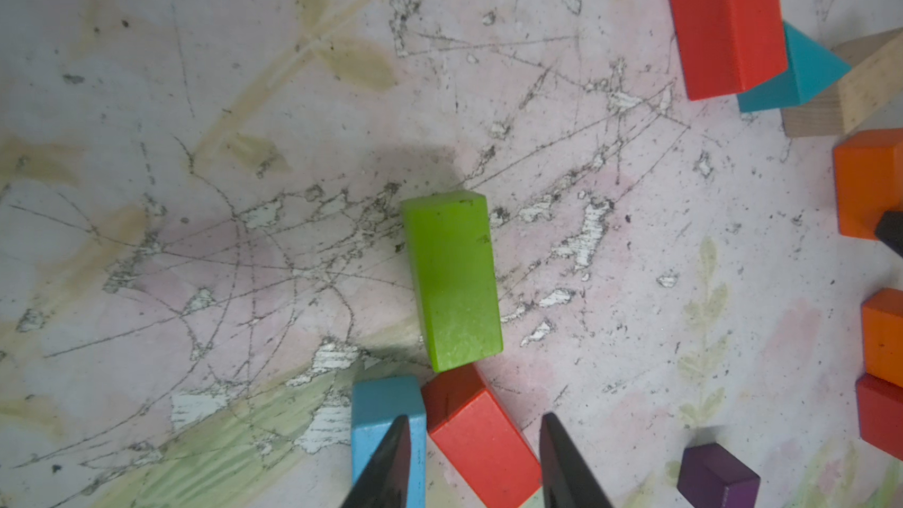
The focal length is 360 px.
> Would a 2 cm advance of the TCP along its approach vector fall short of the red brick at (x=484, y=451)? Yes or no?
Yes.
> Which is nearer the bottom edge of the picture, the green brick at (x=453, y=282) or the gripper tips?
The gripper tips.
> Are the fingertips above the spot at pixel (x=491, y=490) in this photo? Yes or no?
Yes.
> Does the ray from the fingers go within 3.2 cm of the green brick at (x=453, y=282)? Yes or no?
Yes.
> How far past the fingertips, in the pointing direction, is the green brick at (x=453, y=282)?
~50 mm.
